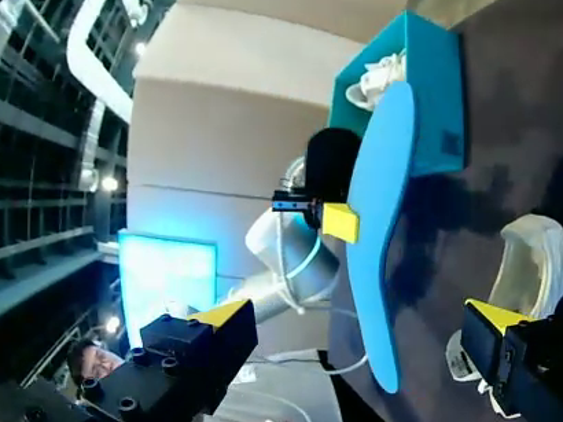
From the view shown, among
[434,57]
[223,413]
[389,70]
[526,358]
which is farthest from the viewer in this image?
[223,413]

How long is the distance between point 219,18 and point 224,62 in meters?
0.46

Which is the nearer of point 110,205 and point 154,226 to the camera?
point 154,226

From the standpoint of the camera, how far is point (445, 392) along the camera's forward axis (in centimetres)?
40.8

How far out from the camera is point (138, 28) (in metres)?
5.09

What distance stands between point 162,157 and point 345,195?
173.1cm

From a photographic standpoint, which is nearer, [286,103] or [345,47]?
[286,103]

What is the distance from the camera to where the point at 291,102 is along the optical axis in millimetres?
1673

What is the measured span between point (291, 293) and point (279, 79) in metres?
1.51

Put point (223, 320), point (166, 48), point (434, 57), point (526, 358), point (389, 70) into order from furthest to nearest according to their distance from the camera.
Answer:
point (166, 48), point (389, 70), point (434, 57), point (223, 320), point (526, 358)

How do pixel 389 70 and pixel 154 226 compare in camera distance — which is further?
pixel 154 226

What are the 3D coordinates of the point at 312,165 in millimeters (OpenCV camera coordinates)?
(33, -49, 312)

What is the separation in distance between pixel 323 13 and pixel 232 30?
71.0cm

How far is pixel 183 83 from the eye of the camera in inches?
60.56

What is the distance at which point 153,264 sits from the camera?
1648 millimetres

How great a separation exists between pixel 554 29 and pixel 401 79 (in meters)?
0.33

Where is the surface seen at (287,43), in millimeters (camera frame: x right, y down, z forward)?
(-19, -1154, 1785)

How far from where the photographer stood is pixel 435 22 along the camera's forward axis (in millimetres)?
1546

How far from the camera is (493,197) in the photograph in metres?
0.37

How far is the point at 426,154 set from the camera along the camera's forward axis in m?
0.42

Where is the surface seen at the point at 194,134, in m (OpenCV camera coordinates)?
(-0.565, -0.462, 1.720)

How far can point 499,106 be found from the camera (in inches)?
13.88

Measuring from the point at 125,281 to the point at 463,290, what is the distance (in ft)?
5.91
